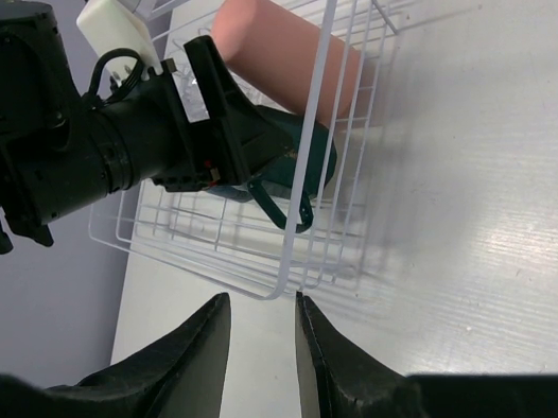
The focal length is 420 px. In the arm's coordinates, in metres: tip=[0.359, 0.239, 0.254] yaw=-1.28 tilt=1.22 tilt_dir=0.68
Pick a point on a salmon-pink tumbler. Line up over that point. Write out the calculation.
Salmon-pink tumbler: pixel (265, 42)
Where the gripper would land: (500, 317)
Gap right in the image ≈ -0.108 m
Gap up in the image ≈ 0.215 m
Image right, in the arm's axes = (cos(yaw), sin(yaw)) = (cos(-1.28), sin(-1.28)) = (0.287, -0.958)
Image up, in the arm's axes = (-sin(yaw), cos(yaw)) = (0.958, 0.287)
Move = gap right × image right + gap up × image up = -0.108 × (0.287, -0.958) + 0.215 × (0.958, 0.287) = (0.175, 0.165) m
Target = tip + move = (0.359, 0.239) + (0.175, 0.165) = (0.534, 0.404) m
Length of the move = √(0.175² + 0.165²) = 0.241 m
Lined up to begin with (within 0.02 m)? 0.241 ≥ 0.02, so no
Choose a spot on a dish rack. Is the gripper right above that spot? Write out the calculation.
Dish rack: pixel (219, 239)
Where the gripper would land: (500, 317)
Gap right in the image ≈ -0.346 m
Gap up in the image ≈ 0.112 m
Image right, in the arm's axes = (cos(yaw), sin(yaw)) = (cos(-1.28), sin(-1.28)) = (0.287, -0.958)
Image up, in the arm's axes = (-sin(yaw), cos(yaw)) = (0.958, 0.287)
Move = gap right × image right + gap up × image up = -0.346 × (0.287, -0.958) + 0.112 × (0.958, 0.287) = (0.008, 0.364) m
Target = tip + move = (0.359, 0.239) + (0.008, 0.364) = (0.367, 0.603) m
Length of the move = √(0.008² + 0.364²) = 0.364 m
Lined up (within 0.02 m)? 0.364 ≥ 0.02, so no
